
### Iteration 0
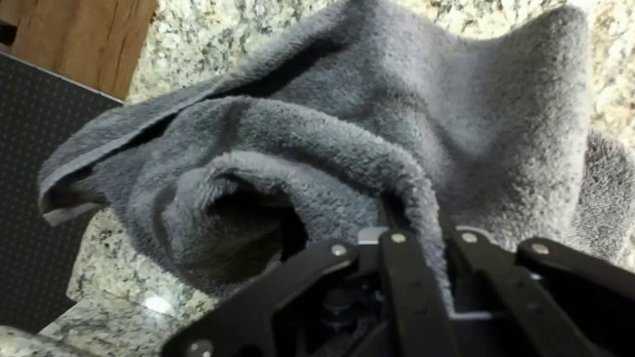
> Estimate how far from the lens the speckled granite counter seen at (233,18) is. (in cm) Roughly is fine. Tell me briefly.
33 centimetres or so.
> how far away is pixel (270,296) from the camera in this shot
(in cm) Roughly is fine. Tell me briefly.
Roughly 10 centimetres from the viewpoint.

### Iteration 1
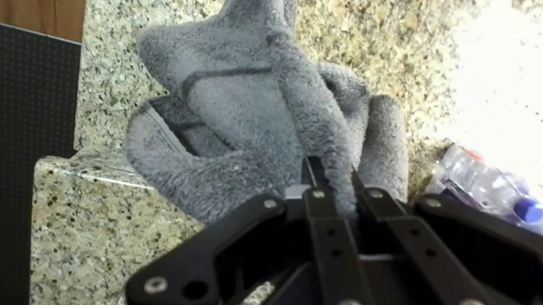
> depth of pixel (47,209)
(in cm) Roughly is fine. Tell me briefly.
About 48 centimetres from the camera.
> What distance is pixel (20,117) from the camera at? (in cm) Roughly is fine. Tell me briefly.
Around 137 centimetres.
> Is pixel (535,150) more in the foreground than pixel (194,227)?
Nope.
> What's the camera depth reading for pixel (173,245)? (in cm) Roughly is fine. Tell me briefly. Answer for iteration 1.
It's about 52 centimetres away.
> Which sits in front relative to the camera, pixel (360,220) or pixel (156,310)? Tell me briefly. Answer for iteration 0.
Closer: pixel (360,220)
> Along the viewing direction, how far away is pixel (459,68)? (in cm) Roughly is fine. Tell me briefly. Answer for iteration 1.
It's 56 centimetres away.
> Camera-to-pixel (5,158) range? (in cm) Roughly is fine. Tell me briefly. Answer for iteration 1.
Its depth is about 143 centimetres.
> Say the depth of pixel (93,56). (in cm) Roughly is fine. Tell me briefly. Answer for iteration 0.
Estimated at 120 centimetres.
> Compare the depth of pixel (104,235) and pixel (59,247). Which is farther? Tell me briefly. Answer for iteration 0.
Pixel (59,247) is further.
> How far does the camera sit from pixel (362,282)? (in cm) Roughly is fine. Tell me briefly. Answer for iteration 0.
11 centimetres.
